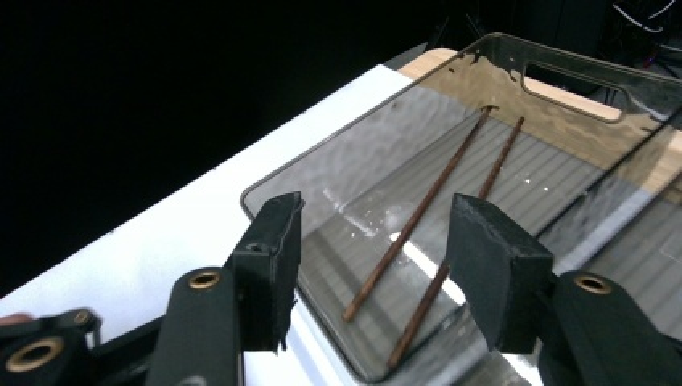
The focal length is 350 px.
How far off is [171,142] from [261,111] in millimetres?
204

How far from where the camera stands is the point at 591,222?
24.0 cm

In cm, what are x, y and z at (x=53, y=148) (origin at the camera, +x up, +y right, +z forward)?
(7.3, -47.1, 57.0)

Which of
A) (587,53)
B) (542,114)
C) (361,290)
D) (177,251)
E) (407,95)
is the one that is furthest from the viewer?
(587,53)

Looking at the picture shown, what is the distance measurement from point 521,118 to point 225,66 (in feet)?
1.89

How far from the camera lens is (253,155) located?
0.40 m

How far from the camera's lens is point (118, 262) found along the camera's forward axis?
1.130 feet

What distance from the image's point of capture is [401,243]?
273 millimetres

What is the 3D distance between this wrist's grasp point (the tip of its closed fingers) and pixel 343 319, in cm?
15.8

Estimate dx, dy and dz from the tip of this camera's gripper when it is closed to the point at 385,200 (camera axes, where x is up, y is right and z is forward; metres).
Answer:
(0.000, 0.030, 0.195)

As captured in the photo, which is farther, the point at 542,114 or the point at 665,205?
the point at 542,114

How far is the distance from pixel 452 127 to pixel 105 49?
558mm

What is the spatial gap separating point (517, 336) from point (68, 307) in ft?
1.28

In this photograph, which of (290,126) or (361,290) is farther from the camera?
(290,126)

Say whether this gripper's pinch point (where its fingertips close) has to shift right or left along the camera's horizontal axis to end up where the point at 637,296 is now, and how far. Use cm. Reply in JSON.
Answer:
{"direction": "right", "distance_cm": 17.1}

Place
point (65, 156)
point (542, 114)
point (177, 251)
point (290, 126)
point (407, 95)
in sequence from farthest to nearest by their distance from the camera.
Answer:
point (65, 156)
point (290, 126)
point (177, 251)
point (542, 114)
point (407, 95)

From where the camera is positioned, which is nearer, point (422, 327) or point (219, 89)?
point (422, 327)

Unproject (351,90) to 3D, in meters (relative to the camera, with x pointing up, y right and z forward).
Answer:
(0.126, 0.013, 0.431)

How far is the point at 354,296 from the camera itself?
0.26 m

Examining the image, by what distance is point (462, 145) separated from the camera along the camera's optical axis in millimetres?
323

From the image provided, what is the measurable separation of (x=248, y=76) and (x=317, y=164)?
1.797 ft

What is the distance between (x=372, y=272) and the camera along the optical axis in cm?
26.3

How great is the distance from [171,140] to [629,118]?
2.301 ft

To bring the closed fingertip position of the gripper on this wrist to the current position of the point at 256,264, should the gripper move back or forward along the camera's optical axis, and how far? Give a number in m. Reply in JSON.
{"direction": "back", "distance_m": 0.043}

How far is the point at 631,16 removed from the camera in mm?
1065

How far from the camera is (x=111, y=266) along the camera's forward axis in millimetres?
343

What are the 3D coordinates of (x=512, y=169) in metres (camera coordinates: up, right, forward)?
(0.020, 0.145, 0.296)
